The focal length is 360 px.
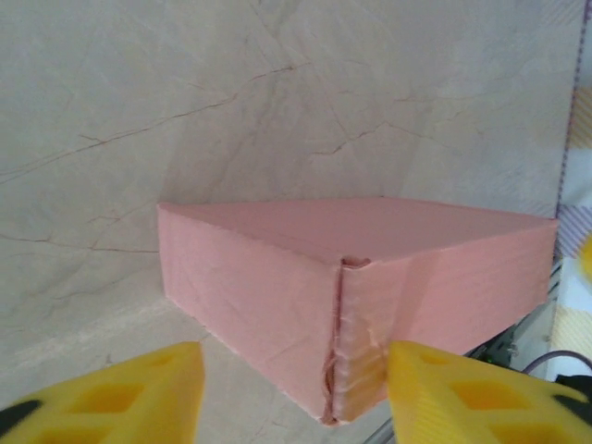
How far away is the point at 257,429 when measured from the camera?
8.29 inches

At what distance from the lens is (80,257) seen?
13.5 centimetres

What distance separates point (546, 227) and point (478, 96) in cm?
19.5

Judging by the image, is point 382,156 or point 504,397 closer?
point 504,397

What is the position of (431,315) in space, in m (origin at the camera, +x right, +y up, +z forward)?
(0.039, -0.026, 0.101)

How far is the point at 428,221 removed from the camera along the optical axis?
0.469 feet

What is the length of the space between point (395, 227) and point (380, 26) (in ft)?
0.492

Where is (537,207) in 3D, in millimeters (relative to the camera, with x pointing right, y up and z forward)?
(321, 20, 466)

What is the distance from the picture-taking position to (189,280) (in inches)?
5.16

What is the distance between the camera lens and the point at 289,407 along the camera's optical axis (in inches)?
8.84

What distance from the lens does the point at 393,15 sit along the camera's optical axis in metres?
0.221

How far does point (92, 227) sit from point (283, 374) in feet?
0.302

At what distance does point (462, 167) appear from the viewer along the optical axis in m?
0.313

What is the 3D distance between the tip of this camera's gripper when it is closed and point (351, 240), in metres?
0.035

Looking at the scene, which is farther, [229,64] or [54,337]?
[229,64]

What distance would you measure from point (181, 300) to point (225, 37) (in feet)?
0.365

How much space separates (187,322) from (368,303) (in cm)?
11.4

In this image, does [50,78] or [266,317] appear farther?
[50,78]

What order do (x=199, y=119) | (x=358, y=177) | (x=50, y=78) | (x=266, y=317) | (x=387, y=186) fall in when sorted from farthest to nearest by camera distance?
(x=387, y=186) → (x=358, y=177) → (x=199, y=119) → (x=50, y=78) → (x=266, y=317)

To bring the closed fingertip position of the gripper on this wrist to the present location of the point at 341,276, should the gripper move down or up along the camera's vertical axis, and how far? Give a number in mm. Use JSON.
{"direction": "up", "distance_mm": 24}

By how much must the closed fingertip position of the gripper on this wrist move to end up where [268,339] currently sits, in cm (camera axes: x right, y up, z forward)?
(-0.7, 0.5, 0.2)

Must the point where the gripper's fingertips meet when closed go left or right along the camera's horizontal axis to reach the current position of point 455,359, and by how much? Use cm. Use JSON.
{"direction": "right", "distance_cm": 3.5}

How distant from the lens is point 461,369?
0.073m

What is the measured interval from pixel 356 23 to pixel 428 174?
0.127 meters

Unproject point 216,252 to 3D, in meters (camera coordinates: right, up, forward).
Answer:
(-0.023, -0.009, 0.111)

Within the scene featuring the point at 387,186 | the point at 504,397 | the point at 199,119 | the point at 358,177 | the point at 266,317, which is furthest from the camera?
the point at 387,186

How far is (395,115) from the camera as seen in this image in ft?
0.786
